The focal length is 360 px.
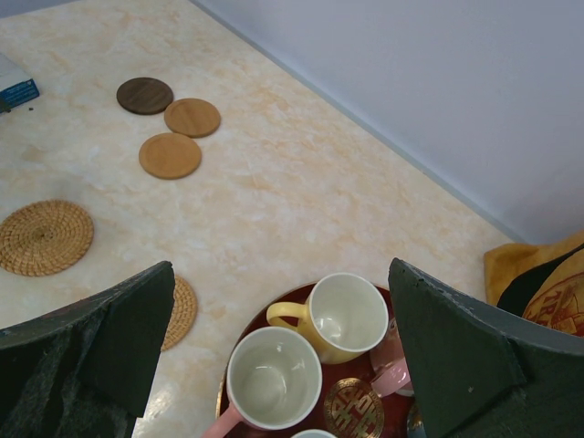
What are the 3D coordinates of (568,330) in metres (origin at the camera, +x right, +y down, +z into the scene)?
(0.279, 0.110, 0.358)

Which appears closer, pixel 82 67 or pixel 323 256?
pixel 323 256

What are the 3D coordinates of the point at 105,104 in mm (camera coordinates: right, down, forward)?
(-302, -191, 574)

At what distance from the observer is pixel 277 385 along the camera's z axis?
386mm

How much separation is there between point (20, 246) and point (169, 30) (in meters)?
0.515

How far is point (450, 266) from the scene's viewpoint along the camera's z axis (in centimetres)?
53.4

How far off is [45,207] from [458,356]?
20.21 inches

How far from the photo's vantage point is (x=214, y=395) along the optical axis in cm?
38.1

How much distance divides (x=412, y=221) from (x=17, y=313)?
1.751 ft

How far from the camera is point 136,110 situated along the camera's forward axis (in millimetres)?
574

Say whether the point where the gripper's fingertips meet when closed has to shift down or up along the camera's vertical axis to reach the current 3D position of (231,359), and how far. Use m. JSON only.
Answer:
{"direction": "down", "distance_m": 0.096}

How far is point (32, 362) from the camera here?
6.6cm

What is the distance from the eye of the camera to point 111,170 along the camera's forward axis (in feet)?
1.671

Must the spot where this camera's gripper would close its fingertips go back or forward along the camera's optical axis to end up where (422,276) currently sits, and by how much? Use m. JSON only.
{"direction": "back", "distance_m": 0.027}

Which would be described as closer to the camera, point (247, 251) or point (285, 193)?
point (247, 251)

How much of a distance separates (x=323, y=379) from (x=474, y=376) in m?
0.355

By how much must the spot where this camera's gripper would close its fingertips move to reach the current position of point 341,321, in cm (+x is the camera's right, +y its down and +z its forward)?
(6.3, 9.8, 27.6)

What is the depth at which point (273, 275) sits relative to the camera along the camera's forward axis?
470mm

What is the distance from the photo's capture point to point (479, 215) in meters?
0.625

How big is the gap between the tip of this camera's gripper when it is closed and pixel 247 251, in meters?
0.339

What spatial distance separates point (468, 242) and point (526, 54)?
27.5 cm

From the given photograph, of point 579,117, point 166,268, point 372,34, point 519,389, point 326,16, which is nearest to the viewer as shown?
point 519,389

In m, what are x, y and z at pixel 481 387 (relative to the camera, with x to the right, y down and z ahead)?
(0.043, 0.037, 0.080)

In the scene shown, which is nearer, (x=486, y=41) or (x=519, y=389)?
(x=519, y=389)

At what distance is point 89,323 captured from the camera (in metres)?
0.085

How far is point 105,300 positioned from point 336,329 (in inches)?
14.40

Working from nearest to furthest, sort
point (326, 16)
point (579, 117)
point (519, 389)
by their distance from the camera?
1. point (519, 389)
2. point (579, 117)
3. point (326, 16)
